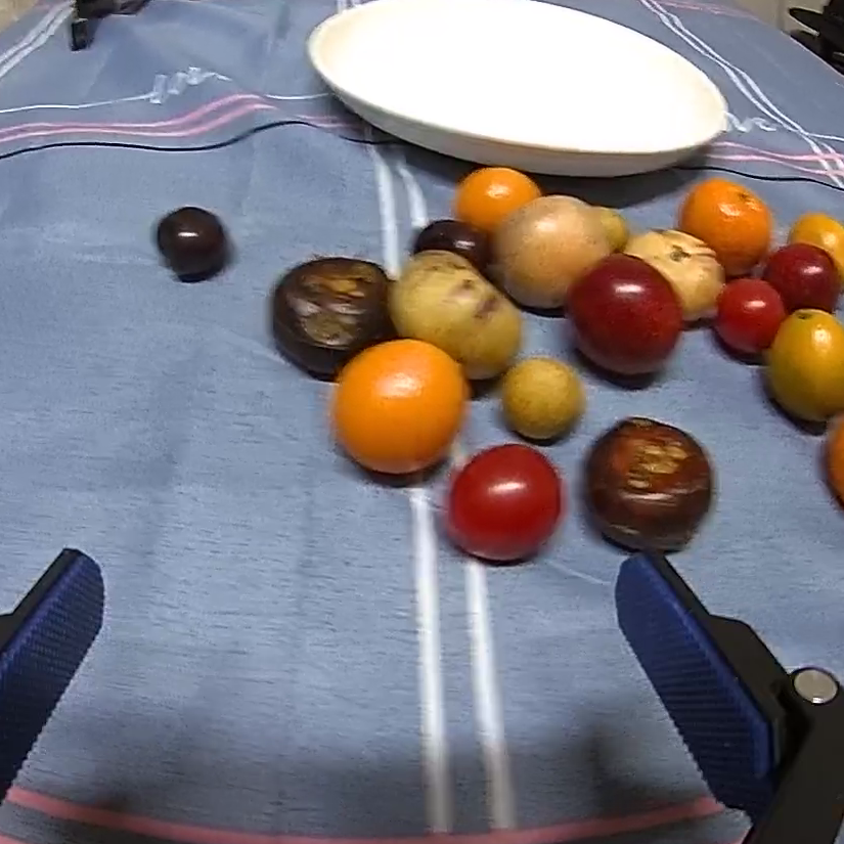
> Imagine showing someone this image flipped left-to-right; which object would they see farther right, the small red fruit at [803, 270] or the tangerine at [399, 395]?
The tangerine
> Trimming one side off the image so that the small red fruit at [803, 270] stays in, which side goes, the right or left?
Left
